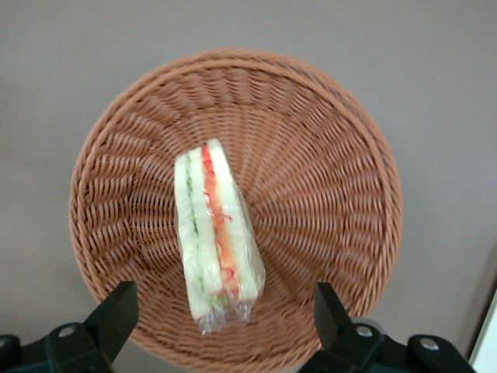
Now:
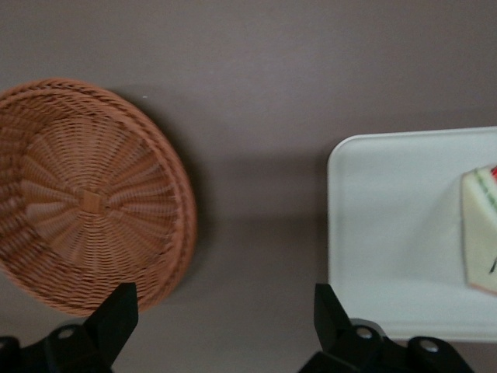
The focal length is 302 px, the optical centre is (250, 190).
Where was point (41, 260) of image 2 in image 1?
[128, 267]
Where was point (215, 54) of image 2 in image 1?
[442, 105]
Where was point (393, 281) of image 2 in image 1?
out of view
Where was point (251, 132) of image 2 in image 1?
[444, 196]
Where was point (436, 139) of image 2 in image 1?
out of view
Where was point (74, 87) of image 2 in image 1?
[319, 80]
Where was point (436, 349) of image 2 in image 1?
on the gripper
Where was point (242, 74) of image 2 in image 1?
[461, 134]
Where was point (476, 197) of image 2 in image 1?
out of view
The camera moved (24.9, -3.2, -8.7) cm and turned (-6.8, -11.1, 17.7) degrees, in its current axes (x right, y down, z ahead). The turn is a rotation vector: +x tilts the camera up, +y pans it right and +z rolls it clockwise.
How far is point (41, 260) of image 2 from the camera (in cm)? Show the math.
In image 1: (128, 267)
Lens distortion: small
Corrected for the turn = (128, 267) rotated by (6.8, 11.1, -17.7) degrees = (215, 250)
Shift in x = 215 − 41 = 174 px
Pixels from centre = 215 − 250 = -35 px
Depth = (focal length × move right − pixels from centre × move ahead) / shift = (302 × 24.9 − (-35) × (-8.7)) / 174 = (7519.8 − 304.5) / 174 = 7215.3 / 174 = 41.5 cm
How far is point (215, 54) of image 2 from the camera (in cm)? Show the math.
In image 1: (442, 105)
Lens distortion: small
Corrected for the turn = (442, 105) rotated by (6.8, 11.1, -17.7) degrees = (500, -30)
Shift in x = 500 − 215 = 285 px
Pixels from centre = 500 − 250 = 250 px
Depth = (focal length × move right − pixels from centre × move ahead) / shift = (302 × 24.9 − 250 × (-8.7)) / 285 = (7519.8 − (-2175)) / 285 = 9694.8 / 285 = 34.0 cm
